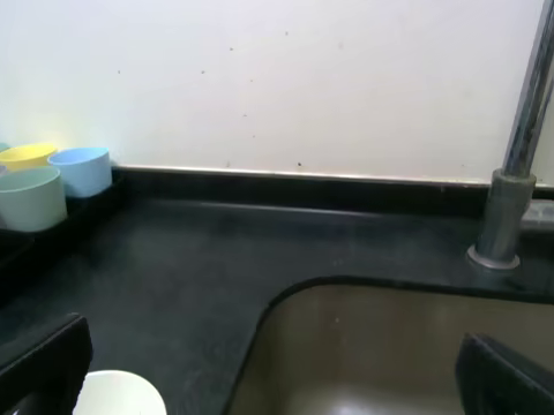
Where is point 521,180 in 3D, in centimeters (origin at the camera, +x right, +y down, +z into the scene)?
(22.2, -2.5, 34.5)

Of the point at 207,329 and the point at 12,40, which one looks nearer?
the point at 207,329

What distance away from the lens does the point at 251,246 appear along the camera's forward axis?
1.407ft

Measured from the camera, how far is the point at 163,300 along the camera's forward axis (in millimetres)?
352

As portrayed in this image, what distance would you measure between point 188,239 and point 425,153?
30.7 cm

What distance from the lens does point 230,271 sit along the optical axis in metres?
0.387

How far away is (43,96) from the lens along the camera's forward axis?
0.541 metres

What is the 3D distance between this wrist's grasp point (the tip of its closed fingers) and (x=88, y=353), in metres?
0.049

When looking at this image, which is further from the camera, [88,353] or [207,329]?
[207,329]

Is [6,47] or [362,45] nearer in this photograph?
[362,45]

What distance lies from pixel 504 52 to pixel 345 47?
0.169 metres

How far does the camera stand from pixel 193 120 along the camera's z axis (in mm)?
511

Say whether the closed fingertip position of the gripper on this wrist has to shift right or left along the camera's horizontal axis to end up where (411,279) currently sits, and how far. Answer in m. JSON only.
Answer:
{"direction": "right", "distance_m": 0.132}

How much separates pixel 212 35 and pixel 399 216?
0.322m

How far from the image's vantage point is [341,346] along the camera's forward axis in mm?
303

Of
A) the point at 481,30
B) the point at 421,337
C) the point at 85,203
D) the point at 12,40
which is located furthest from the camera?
the point at 12,40

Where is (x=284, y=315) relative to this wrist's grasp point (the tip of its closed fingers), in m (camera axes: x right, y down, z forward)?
(0.007, 0.060, 0.238)

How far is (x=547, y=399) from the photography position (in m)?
0.068

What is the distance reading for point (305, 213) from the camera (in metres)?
0.499

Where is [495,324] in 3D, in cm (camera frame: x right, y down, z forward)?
(18.7, 10.1, 32.3)

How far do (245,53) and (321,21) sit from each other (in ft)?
0.318

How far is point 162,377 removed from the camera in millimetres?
276

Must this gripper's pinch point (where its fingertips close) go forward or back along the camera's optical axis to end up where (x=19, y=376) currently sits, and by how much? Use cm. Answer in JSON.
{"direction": "back", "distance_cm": 2.6}

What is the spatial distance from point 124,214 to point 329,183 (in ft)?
0.924

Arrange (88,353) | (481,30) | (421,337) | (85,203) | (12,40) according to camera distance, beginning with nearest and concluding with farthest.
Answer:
(88,353) → (421,337) → (481,30) → (85,203) → (12,40)

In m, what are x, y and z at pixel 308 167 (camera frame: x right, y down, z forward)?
(0.042, -0.053, 0.508)

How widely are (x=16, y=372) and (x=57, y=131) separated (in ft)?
1.924
